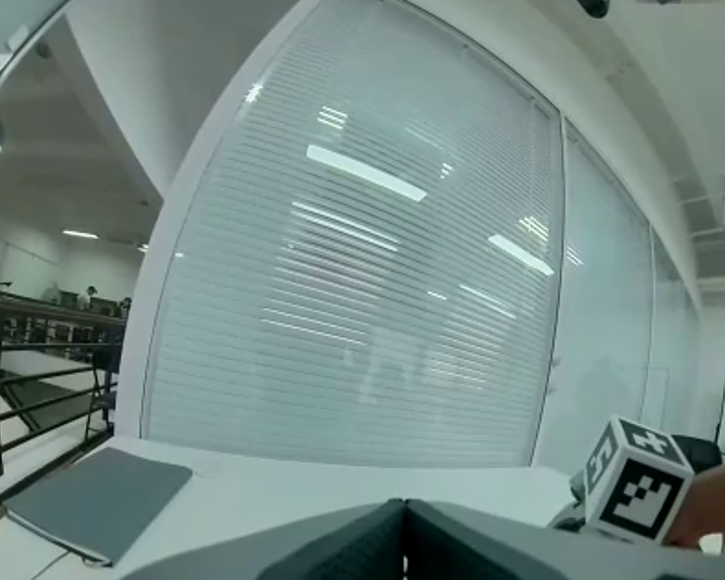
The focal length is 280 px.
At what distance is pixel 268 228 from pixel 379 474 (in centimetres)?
57.5

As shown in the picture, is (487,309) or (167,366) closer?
(167,366)

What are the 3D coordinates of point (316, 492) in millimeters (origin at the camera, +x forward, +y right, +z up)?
(384, -88, -334)

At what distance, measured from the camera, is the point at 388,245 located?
26.28 inches

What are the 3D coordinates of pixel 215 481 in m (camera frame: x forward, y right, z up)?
(0.348, -0.245, -0.286)

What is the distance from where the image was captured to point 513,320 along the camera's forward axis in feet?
2.472

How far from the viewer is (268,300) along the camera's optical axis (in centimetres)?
55.9

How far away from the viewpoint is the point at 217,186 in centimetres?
57.1

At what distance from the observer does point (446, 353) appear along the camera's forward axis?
66.3cm

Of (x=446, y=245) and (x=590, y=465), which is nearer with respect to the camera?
(x=590, y=465)

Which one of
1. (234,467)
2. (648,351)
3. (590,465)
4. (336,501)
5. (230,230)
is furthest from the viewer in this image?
(648,351)

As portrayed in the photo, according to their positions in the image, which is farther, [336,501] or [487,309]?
[487,309]

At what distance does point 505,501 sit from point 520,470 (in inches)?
11.89

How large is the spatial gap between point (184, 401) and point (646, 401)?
2153mm

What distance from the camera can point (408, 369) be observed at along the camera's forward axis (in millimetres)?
622

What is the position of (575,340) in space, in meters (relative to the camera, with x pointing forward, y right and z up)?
(0.841, 0.787, -0.150)

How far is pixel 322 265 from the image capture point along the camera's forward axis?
609mm

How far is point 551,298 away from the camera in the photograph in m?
0.827

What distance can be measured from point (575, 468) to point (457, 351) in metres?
0.823

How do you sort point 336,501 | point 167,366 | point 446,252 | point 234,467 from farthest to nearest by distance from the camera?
point 446,252, point 167,366, point 234,467, point 336,501

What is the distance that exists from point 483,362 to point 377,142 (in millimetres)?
650

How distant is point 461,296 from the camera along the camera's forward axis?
2.321 feet

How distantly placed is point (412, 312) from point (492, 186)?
514mm
